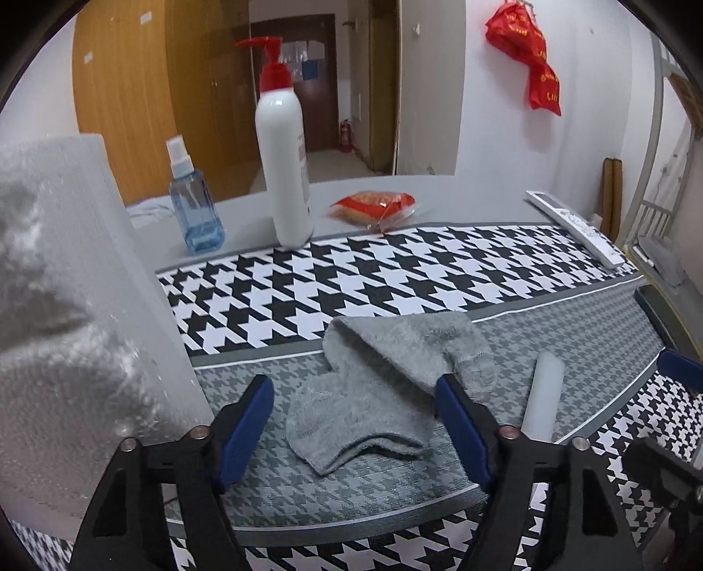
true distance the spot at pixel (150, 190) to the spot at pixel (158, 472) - 144.2 centimetres
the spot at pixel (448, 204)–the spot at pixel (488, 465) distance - 31.7 centimetres
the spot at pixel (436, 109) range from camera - 109.5 centimetres
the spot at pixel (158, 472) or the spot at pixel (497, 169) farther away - the spot at pixel (497, 169)
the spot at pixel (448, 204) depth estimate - 31.3 centimetres
